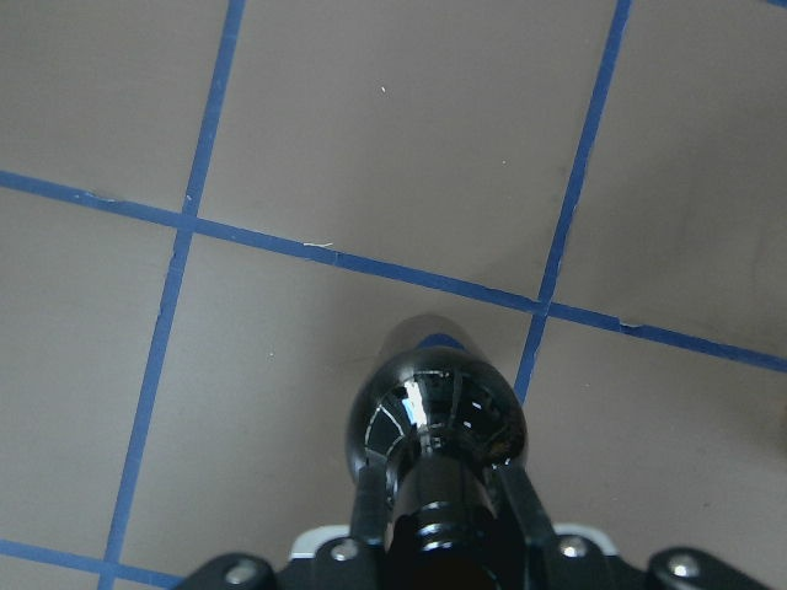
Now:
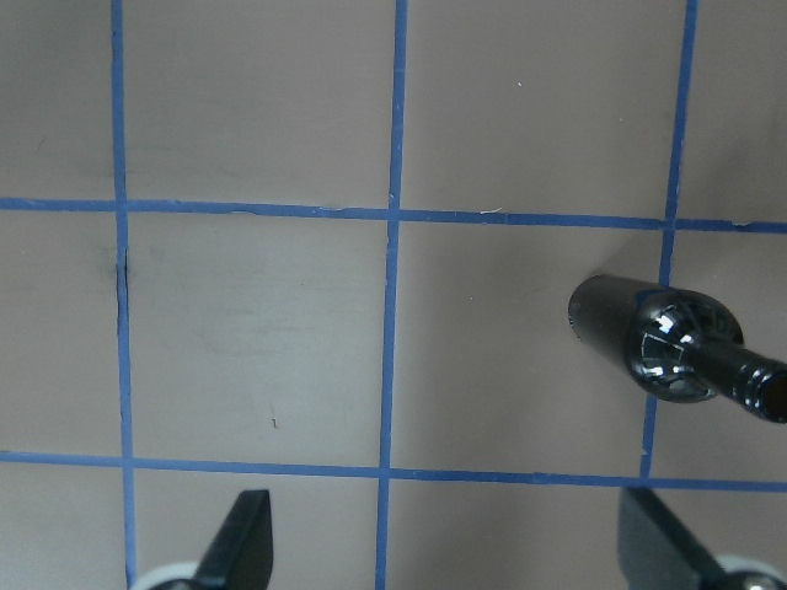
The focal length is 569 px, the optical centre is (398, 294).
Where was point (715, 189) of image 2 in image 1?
[604, 275]
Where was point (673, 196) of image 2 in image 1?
[551, 273]
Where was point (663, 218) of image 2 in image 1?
[535, 297]
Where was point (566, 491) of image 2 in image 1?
out of view
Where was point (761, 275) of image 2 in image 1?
[643, 394]
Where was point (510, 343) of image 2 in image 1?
[313, 423]
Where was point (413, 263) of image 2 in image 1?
[201, 292]
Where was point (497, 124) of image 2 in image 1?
[345, 134]
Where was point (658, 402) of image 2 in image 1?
hidden
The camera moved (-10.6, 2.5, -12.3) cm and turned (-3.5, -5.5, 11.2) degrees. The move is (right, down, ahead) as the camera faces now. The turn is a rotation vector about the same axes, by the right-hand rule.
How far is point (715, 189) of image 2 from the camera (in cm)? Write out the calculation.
Same point in image 1: (604, 275)
Lens distortion: small
Corrected for the turn = (604, 275) rotated by (3.5, 5.5, -11.2) degrees = (658, 192)
Disparity in x = 658 - 715 = -57 px
Pixels from centre = 658 - 398 = 260 px
Depth = (focal length * move right - pixels from centre * move ahead) / disparity = (569 * (-10.6) - 260 * (-12.3)) / (-57) = (-6031.4 - (-3198)) / (-57) = -2833.4 / (-57) = 49.7 cm
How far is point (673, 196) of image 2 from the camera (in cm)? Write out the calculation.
Same point in image 1: (551, 273)
Lens distortion: small
Corrected for the turn = (551, 273) rotated by (3.5, 5.5, -11.2) degrees = (601, 201)
Disparity in x = 601 - 673 = -72 px
Pixels from centre = 601 - 398 = 203 px
Depth = (focal length * move right - pixels from centre * move ahead) / disparity = (569 * (-10.6) - 203 * (-12.3)) / (-72) = (-6031.4 - (-2496.9)) / (-72) = -3534.5 / (-72) = 49.1 cm
